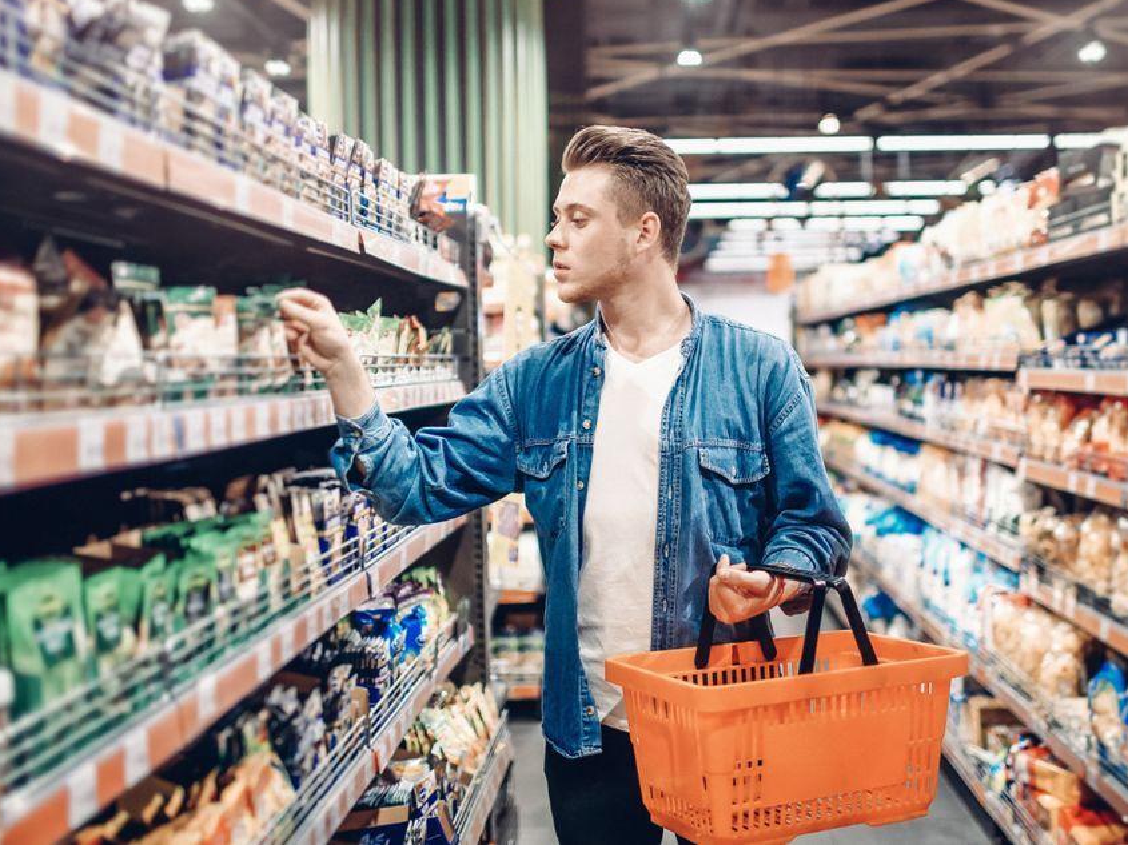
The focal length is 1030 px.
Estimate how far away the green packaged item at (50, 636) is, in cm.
116.9
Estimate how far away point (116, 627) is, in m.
1.299
